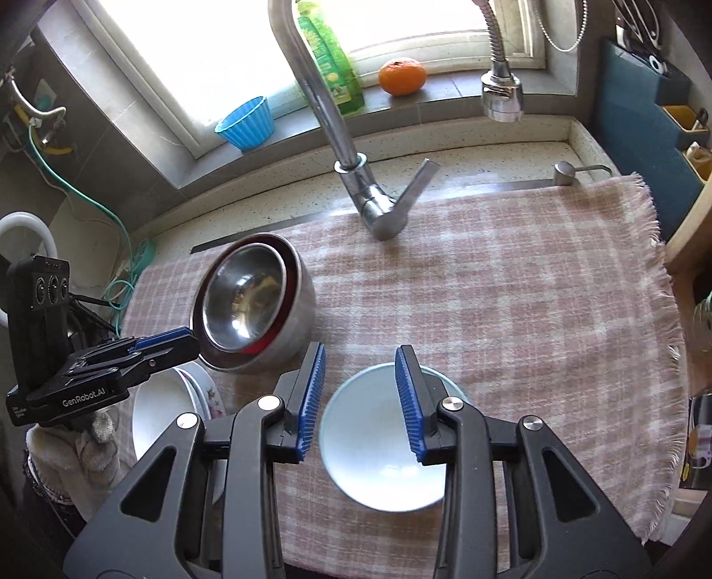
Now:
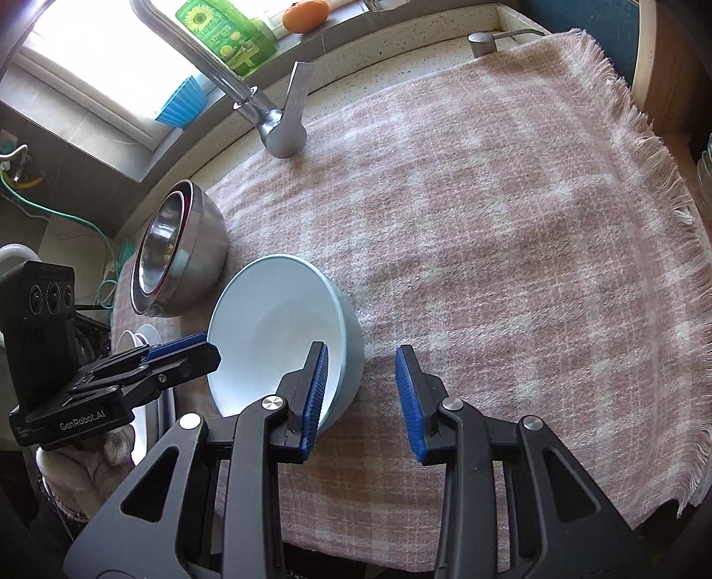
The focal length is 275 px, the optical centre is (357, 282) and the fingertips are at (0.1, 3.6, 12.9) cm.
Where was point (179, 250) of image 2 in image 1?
[287, 321]
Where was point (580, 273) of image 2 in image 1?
[599, 389]
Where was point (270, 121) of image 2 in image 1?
[373, 199]
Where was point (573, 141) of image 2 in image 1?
[615, 288]
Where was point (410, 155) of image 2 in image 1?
[501, 278]
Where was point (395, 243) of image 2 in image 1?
[484, 355]
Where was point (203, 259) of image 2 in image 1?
[301, 330]
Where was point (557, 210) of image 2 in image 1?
[595, 346]
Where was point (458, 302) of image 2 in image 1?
[521, 404]
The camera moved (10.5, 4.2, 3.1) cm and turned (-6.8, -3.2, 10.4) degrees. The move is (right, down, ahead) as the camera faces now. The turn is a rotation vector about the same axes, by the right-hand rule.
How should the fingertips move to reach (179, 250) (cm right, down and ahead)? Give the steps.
In image 1: (287, 321)
Lens distortion: too large to triangulate
Depth ≈ 18.6 cm
Right of the camera ≈ -14.3 cm
Down from the camera ≈ -2.5 cm
From the fingertips = (right, down, depth) - fingertips = (-14.3, -2.5, 18.6) - (0.1, 3.6, 12.9) = (-14.4, -6.1, 5.7) cm
Is that point where the fingertips would close? no
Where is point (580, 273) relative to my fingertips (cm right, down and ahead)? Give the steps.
In image 1: (599, 389)
Lens distortion: too large to triangulate
Depth ≈ 12.4 cm
Right of the camera ≈ 13.3 cm
Down from the camera ≈ -0.5 cm
From the fingertips = (right, down, depth) - fingertips = (13.3, -0.5, 12.4) - (0.1, 3.6, 12.9) = (13.2, -4.1, -0.5) cm
Is that point where the fingertips would close? no
